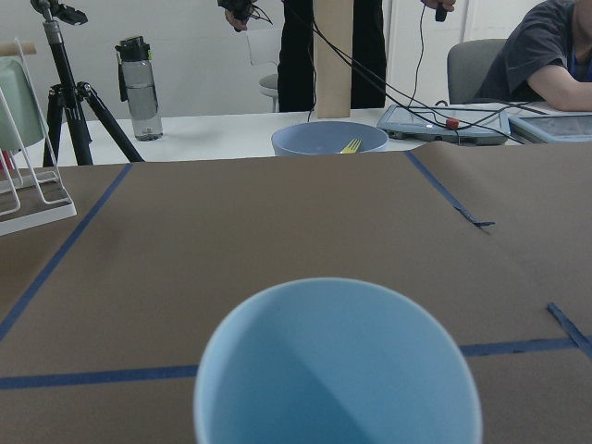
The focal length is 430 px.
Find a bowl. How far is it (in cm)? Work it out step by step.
Pixel: (326, 136)
Edges: (272, 140), (386, 134)
Size in the image = √((386 − 272)² + (140 − 134)²) = 114 px
Real size ≈ 19.4 cm
Distance = focal length × real size / size in the image = 430 × 19.4 / 114 = 73.2 cm
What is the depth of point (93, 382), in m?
0.268
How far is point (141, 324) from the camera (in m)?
0.316
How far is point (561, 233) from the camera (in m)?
0.415
